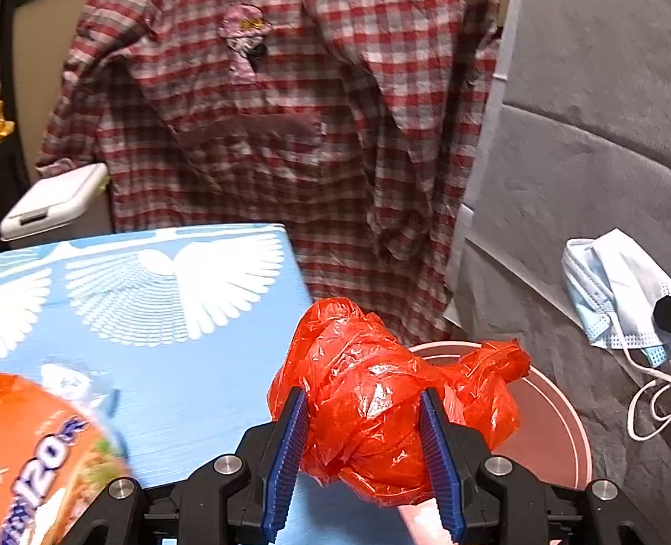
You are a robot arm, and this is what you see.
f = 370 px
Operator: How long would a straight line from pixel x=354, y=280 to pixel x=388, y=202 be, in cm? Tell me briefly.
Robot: Close to 22.3 cm.
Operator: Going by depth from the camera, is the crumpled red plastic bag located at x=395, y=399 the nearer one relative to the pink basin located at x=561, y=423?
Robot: yes
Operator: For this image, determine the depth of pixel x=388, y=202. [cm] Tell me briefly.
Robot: 53.6 cm.
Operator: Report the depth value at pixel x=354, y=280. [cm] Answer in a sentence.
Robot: That's 71.9 cm.
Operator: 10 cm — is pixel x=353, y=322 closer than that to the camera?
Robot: no
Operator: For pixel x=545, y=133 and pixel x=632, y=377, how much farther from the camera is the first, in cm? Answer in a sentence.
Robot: I'd say 8.0 cm.
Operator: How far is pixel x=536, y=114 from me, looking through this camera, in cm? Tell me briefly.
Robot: About 33.0 cm from the camera.
